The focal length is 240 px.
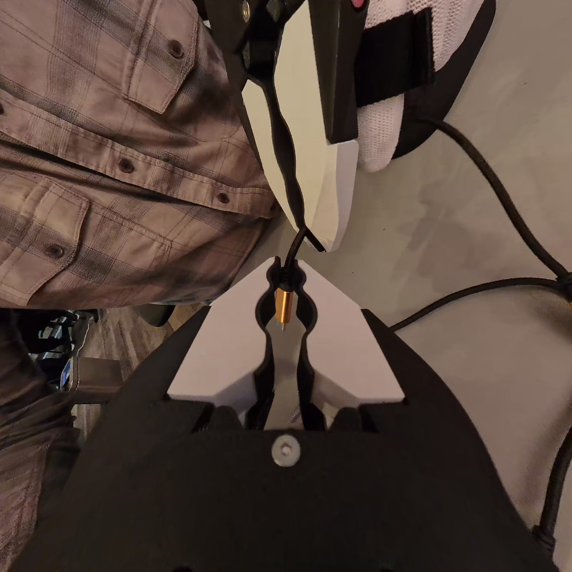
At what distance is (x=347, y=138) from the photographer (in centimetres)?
9.1

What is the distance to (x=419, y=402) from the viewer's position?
0.063 metres

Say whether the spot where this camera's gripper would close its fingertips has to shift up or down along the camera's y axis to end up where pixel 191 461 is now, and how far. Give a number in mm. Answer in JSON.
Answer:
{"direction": "down", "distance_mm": 50}

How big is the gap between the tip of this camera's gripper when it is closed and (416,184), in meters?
0.153

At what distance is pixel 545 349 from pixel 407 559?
16.0 cm

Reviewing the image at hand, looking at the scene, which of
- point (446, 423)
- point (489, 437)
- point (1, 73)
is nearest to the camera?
point (446, 423)

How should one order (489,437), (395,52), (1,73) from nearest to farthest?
(395,52), (489,437), (1,73)

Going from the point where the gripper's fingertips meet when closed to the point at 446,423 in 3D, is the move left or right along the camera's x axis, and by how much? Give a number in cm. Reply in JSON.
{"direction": "right", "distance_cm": 3.9}

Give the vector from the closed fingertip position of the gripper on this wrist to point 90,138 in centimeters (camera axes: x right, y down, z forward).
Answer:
(-16.8, -11.2, 5.4)

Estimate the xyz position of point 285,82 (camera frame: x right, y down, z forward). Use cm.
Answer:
(0.0, -8.0, 9.5)

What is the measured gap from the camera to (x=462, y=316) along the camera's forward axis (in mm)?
163

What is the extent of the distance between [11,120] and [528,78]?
0.397 metres

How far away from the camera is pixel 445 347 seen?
6.44 inches

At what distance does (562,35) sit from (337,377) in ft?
1.008

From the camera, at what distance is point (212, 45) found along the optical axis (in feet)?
0.803

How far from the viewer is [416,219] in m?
0.205

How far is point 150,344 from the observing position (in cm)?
215.7

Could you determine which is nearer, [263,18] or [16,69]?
[263,18]

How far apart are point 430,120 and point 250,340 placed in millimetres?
239

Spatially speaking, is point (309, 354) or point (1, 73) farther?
point (1, 73)

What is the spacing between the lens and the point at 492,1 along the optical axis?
21.5cm

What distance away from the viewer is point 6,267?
0.675ft

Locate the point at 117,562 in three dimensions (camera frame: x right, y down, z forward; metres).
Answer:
(-0.026, 0.042, 0.037)

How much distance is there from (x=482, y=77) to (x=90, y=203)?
364mm

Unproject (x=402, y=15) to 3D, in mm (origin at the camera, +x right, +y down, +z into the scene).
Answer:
(39, -90, 80)

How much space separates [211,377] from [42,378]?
0.317m

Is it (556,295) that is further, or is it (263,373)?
(556,295)
